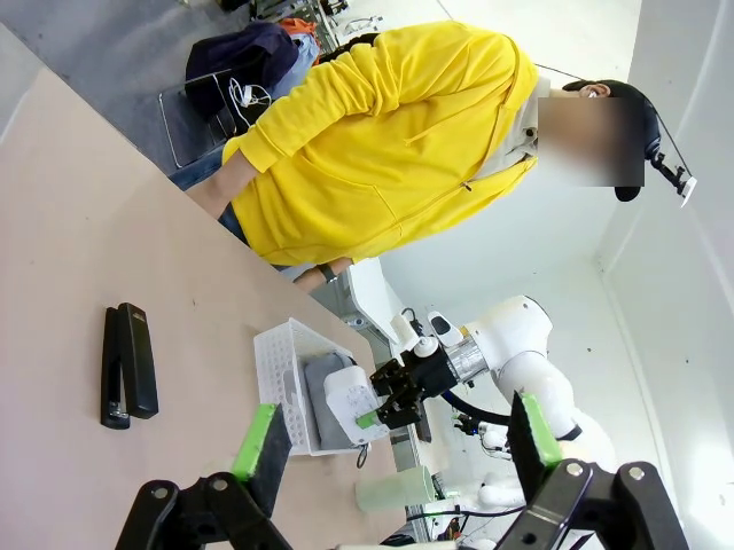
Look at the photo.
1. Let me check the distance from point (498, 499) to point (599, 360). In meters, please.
about 1.80 meters
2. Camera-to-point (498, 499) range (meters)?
about 1.74 meters
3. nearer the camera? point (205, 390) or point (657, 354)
point (205, 390)
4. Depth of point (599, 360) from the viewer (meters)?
about 2.98 meters
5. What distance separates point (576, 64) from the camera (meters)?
about 2.35 meters
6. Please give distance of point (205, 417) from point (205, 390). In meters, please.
about 0.04 meters
